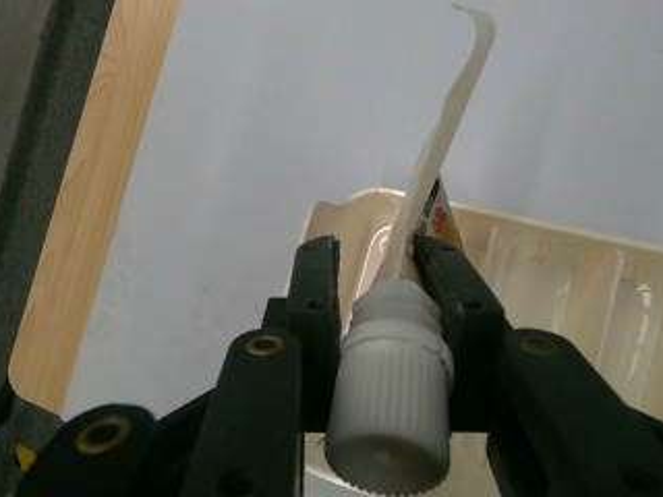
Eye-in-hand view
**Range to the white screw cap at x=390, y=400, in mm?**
It's about 71 millimeters away.

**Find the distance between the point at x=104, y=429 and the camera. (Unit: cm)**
Estimated at 6.1 centimeters.

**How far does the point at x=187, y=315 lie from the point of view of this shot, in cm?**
Maybe 33.4 centimeters.

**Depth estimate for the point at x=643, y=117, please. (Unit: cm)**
About 26.8 centimeters.

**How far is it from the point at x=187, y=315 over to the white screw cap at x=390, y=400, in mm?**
Best guess: 289 millimeters.

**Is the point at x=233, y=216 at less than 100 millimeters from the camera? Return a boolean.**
False

